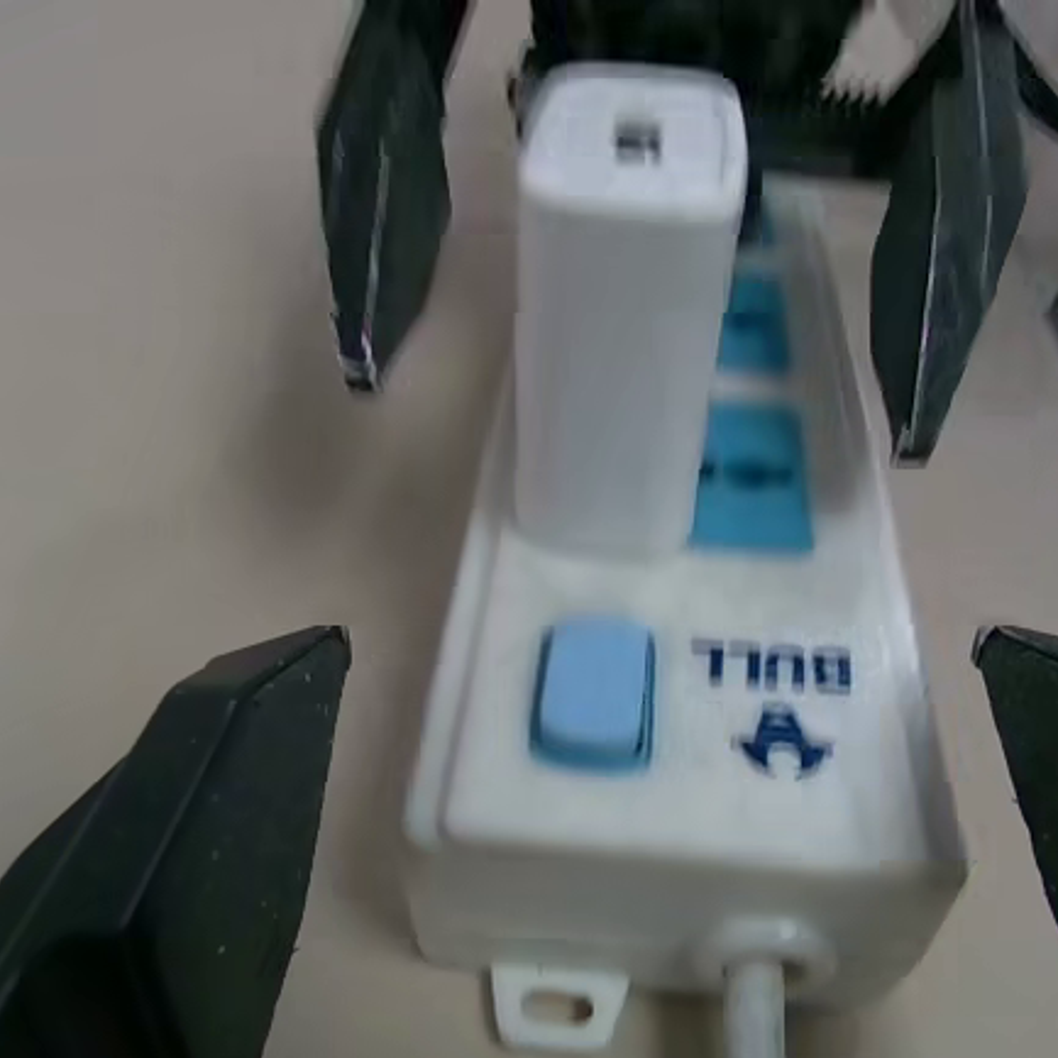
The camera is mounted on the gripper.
Work out how far the switch at (592, 692) is from the camera's viewpoint. Roughly is fine. Don't use digits.
Answer:
Ten centimetres.
